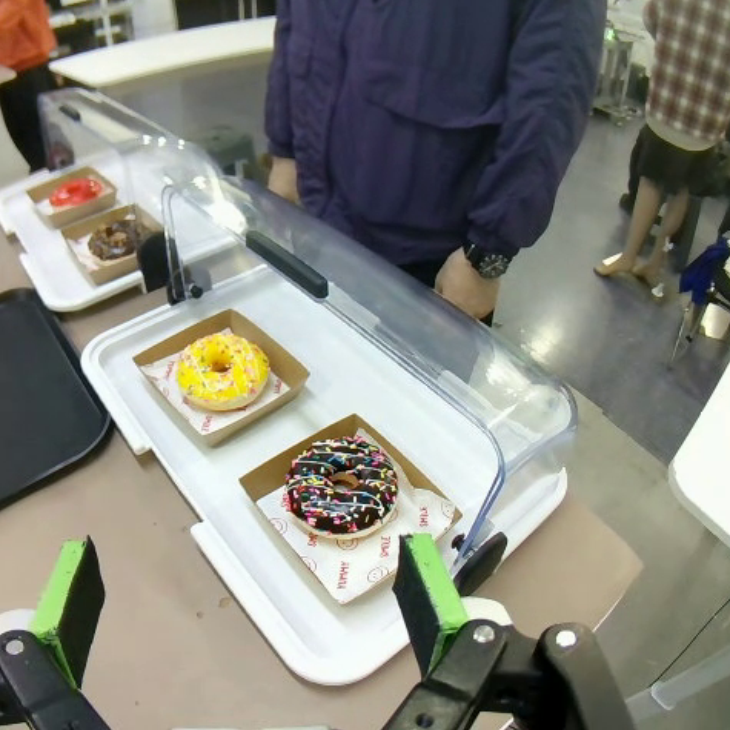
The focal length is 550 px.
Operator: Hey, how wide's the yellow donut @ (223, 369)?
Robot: 9.1 cm
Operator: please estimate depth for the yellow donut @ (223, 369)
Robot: 56.7 cm
